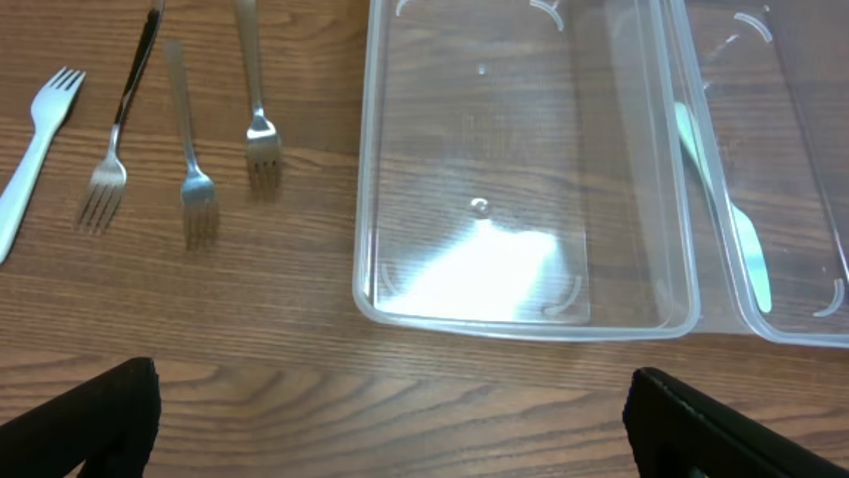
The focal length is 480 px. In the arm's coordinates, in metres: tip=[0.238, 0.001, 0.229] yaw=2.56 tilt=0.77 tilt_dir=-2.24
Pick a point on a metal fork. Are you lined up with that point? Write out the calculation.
Metal fork: pixel (264, 142)
Spot straight below the gripper: (361, 371)
Error right in the picture ~ -0.078 m
Error up in the picture ~ 0.162 m
Picture right, in the arm's axes = (cos(yaw), sin(yaw)) = (cos(2.56), sin(2.56)) = (-0.836, 0.549)
Picture up, in the arm's axes = (-sin(yaw), cos(yaw)) = (-0.549, -0.836)
Move = error right * picture right + error up * picture up = -0.078 * (-0.836, 0.549) + 0.162 * (-0.549, -0.836) = (-0.024, -0.178) m
Target = tip + move = (0.238, 0.001) + (-0.024, -0.178) = (0.214, -0.177) m
Length of the move = sqrt((-0.024)**2 + (-0.178)**2) = 0.180 m
Lined up (within 0.02 m)? 0.180 >= 0.02, so no
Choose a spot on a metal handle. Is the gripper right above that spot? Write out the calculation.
Metal handle: pixel (247, 11)
Spot straight below the gripper: (361, 371)
Error right in the picture ~ -0.102 m
Error up in the picture ~ 0.283 m
Picture right, in the arm's axes = (cos(yaw), sin(yaw)) = (cos(2.56), sin(2.56)) = (-0.836, 0.549)
Picture up, in the arm's axes = (-sin(yaw), cos(yaw)) = (-0.549, -0.836)
Move = error right * picture right + error up * picture up = -0.102 * (-0.836, 0.549) + 0.283 * (-0.549, -0.836) = (-0.070, -0.293) m
Target = tip + move = (0.238, 0.001) + (-0.070, -0.293) = (0.168, -0.292) m
Length of the move = sqrt((-0.070)**2 + (-0.293)**2) = 0.301 m
Lined up (within 0.02 m)? 0.301 >= 0.02, so no
